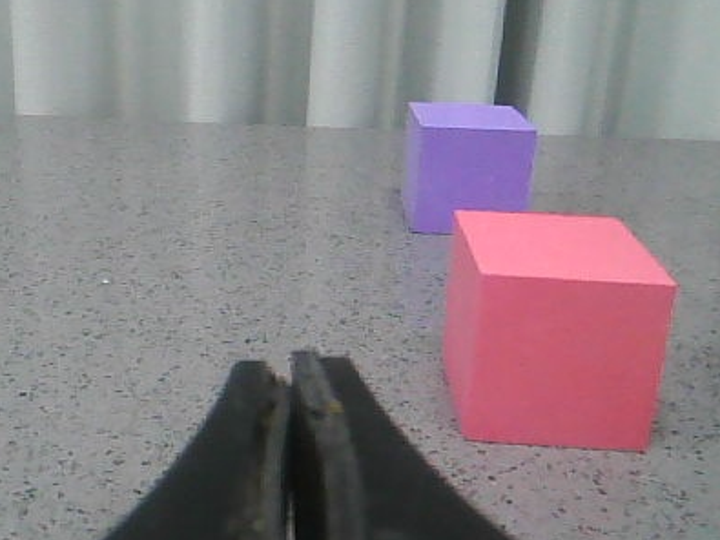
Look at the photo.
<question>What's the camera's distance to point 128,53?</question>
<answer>The camera is 69.8 centimetres from point 128,53.</answer>
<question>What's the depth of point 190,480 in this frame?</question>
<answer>8.7 centimetres.</answer>
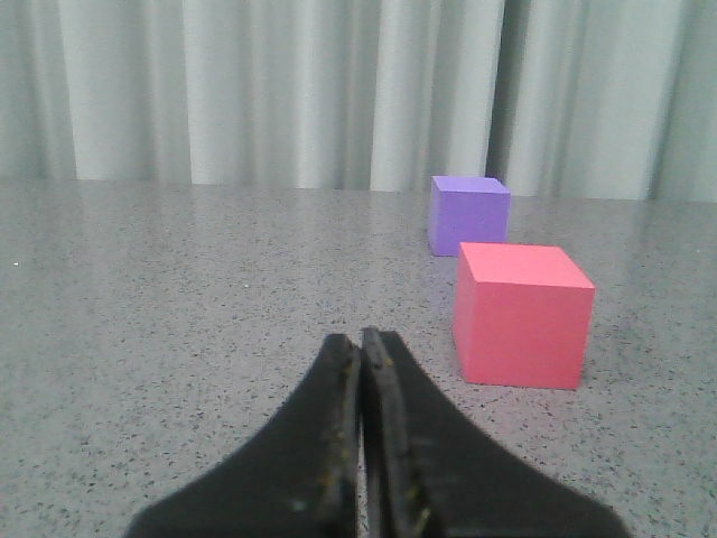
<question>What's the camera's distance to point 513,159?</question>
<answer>The camera is 71.3 centimetres from point 513,159.</answer>
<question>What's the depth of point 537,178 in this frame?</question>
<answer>72.0 centimetres.</answer>
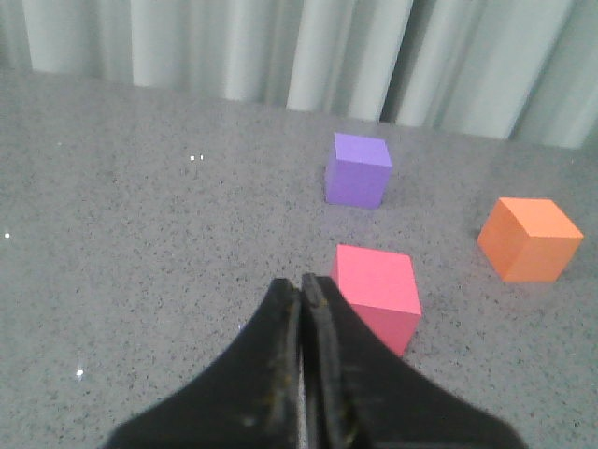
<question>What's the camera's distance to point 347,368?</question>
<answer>The camera is 7.5 centimetres from point 347,368.</answer>
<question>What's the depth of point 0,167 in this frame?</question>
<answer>47.8 centimetres.</answer>
